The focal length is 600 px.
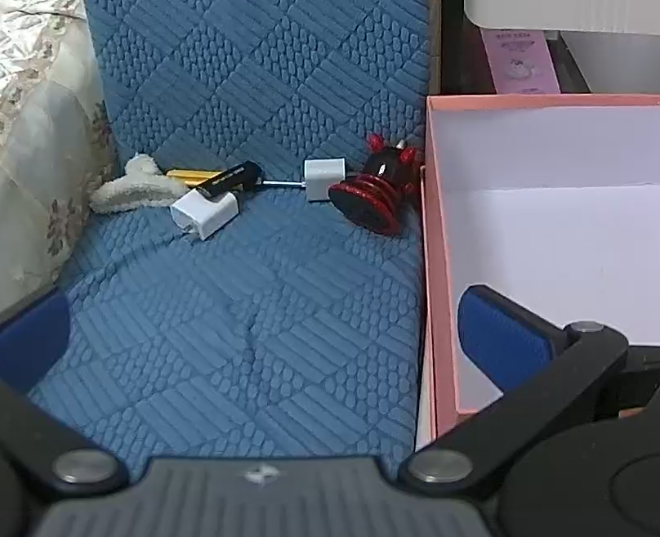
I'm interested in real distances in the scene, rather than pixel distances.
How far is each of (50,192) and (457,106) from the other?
0.419 metres

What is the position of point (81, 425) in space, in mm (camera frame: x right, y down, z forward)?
(-206, 142, 470)

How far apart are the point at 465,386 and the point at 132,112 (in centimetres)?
46.0

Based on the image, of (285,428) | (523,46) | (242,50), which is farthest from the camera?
(523,46)

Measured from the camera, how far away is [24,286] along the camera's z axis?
1.685ft

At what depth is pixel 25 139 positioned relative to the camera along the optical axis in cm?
53.5

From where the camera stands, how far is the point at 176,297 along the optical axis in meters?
0.566

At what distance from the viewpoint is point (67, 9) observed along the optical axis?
2.114ft

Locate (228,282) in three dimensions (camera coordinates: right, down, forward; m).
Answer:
(-0.098, 0.014, 0.578)

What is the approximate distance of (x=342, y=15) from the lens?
0.530 meters

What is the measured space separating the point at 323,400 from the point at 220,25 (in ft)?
1.219

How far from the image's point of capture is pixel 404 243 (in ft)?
1.972

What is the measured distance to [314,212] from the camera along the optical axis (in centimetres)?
63.8

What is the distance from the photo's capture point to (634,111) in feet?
1.814

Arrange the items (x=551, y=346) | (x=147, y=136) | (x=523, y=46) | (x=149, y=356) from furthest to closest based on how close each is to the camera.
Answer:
(x=523, y=46) > (x=147, y=136) > (x=149, y=356) > (x=551, y=346)

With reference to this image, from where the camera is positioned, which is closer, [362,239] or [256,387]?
[256,387]

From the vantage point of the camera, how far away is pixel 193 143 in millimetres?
656

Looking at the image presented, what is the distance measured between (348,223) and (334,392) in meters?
0.201

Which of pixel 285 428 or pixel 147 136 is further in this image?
pixel 147 136

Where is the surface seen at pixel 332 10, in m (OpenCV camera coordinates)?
(0.005, -0.242, 0.529)

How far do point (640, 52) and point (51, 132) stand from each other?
3.284ft

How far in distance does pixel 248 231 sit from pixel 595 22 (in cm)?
41.4

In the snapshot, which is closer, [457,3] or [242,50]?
[457,3]
